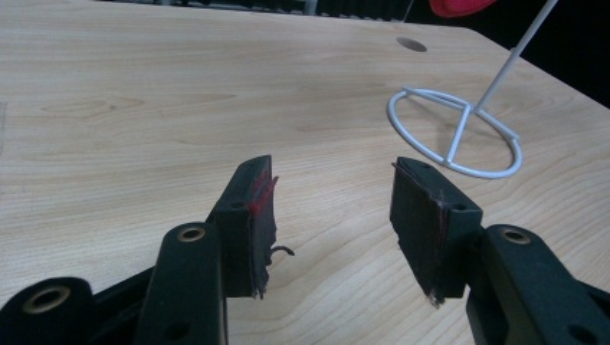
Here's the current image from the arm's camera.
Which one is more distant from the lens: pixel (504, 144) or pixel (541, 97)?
pixel (541, 97)
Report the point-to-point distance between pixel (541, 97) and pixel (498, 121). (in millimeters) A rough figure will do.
189 millimeters
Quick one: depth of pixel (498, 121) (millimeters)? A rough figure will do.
331 millimeters
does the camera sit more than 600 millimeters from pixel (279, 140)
nope
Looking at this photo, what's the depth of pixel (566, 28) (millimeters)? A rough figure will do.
871 millimeters
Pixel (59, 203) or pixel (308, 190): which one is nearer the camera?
pixel (59, 203)
